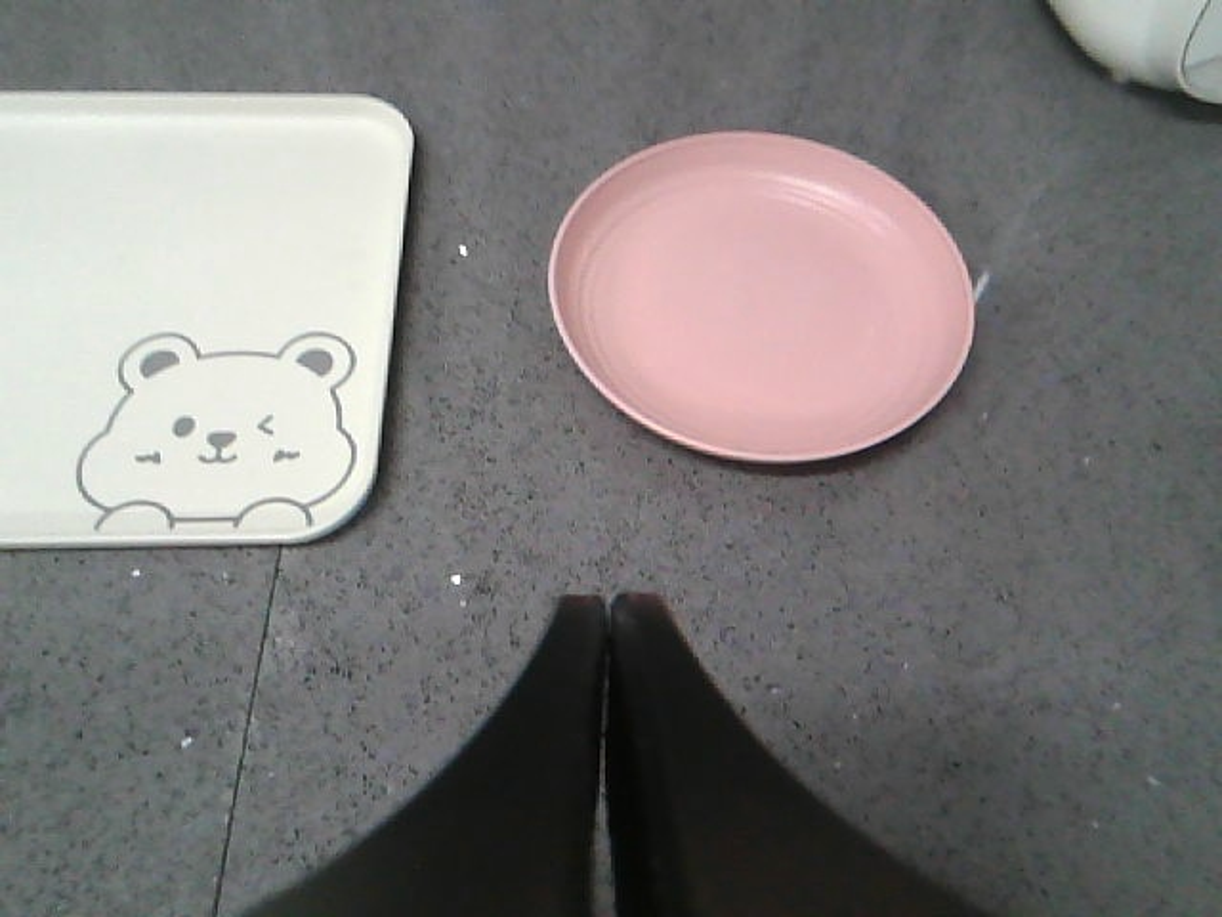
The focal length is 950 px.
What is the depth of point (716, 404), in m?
0.43
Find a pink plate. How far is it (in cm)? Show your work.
Position in the image: (760, 297)
Opposite edges: (550, 297), (970, 297)
Apparent size = 970 - 550 = 420 px
True size ≈ 19.6 cm
Distance = focal length * true size / apparent size = 950 * 19.6 / 420 = 44.3 cm
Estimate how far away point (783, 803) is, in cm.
7.3
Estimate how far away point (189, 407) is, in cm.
42.7
